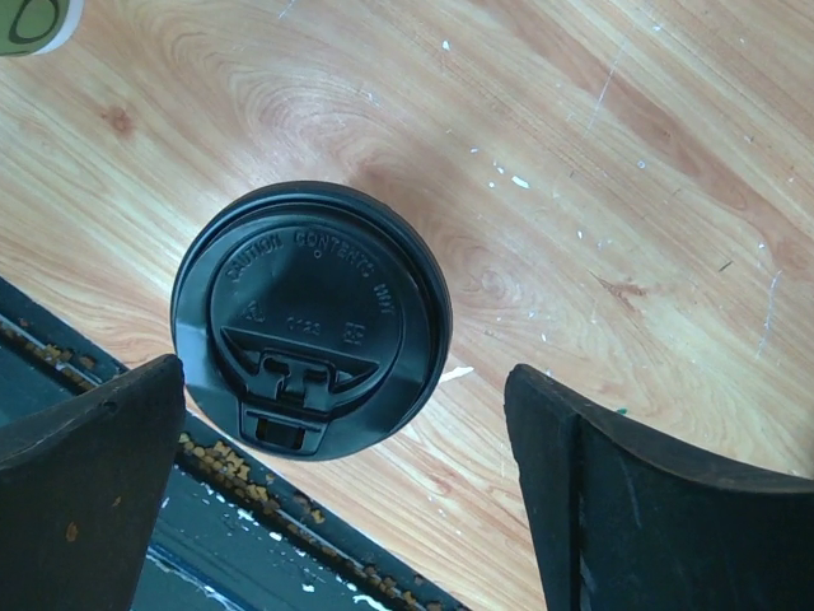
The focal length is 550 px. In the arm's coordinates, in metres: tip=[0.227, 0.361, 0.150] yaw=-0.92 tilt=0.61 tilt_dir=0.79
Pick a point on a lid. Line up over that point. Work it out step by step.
Lid: pixel (312, 311)
Going straight down, the gripper lands at: (350, 349)
Gap right in the picture ≈ -0.012 m
Gap up in the picture ≈ 0.011 m
Picture right, in the arm's axes = (cos(yaw), sin(yaw)) = (cos(-0.92), sin(-0.92)) = (0.606, -0.796)
Picture up, in the arm's axes = (-sin(yaw), cos(yaw)) = (0.796, 0.606)
Move = gap right × picture right + gap up × picture up = -0.012 × (0.606, -0.796) + 0.011 × (0.796, 0.606) = (0.001, 0.016) m
Target = tip + move = (0.227, 0.361) + (0.001, 0.016) = (0.228, 0.377) m
Length of the move = √(0.001² + 0.016²) = 0.016 m
Lined up before the move (within 0.02 m)? 0.016 < 0.02, so yes
